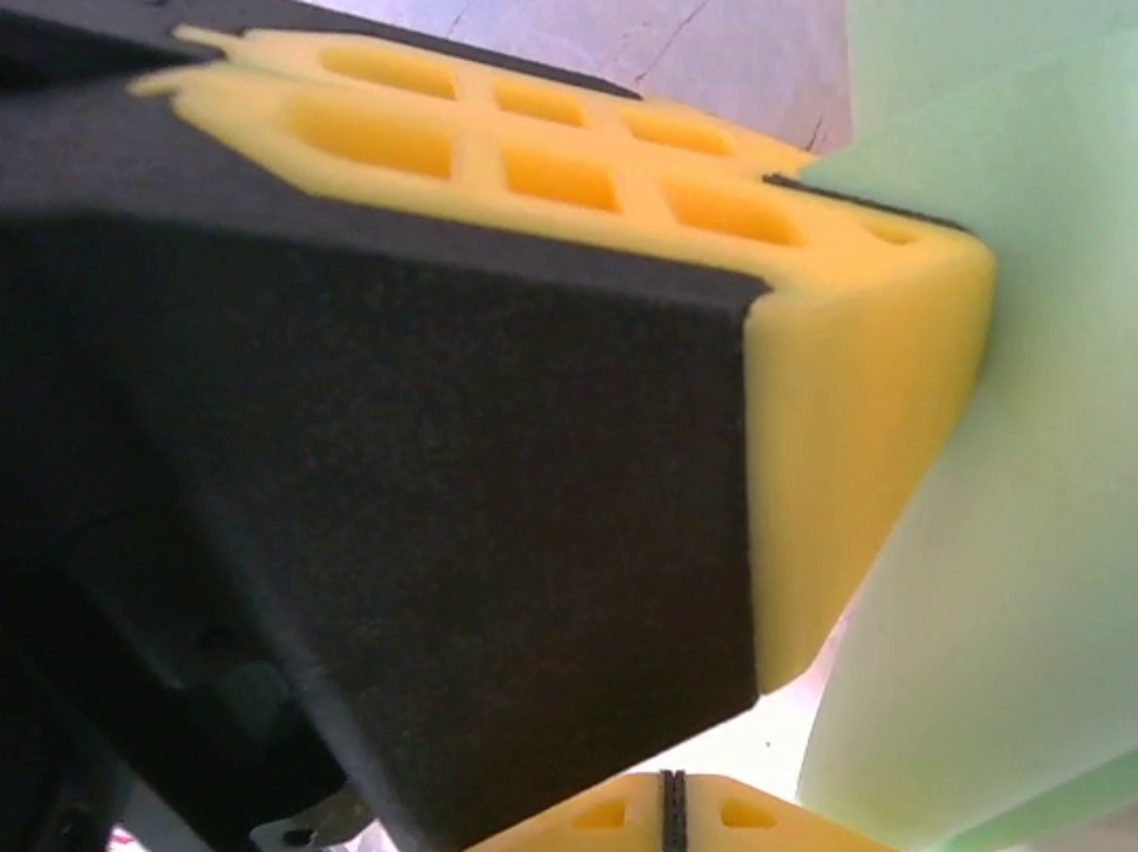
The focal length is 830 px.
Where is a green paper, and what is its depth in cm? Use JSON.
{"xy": [1115, 558], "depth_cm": 7.4}
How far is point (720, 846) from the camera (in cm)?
7.2
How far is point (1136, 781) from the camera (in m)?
0.08
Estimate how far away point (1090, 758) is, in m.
0.08
